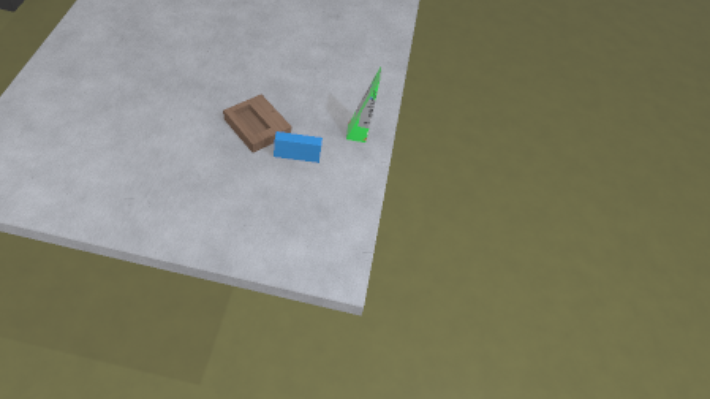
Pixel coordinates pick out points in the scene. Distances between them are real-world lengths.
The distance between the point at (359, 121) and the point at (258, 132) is 0.183 metres.
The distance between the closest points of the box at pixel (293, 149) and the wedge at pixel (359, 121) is 0.064 metres.
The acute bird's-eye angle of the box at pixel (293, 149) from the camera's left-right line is 3 degrees.
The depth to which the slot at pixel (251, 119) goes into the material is 0.014 metres.
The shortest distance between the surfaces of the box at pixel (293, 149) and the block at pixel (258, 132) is 0.013 metres.
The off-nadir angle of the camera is 38 degrees.
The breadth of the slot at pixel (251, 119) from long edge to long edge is 0.035 metres.
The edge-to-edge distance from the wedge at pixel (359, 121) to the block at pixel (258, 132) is 0.101 metres.
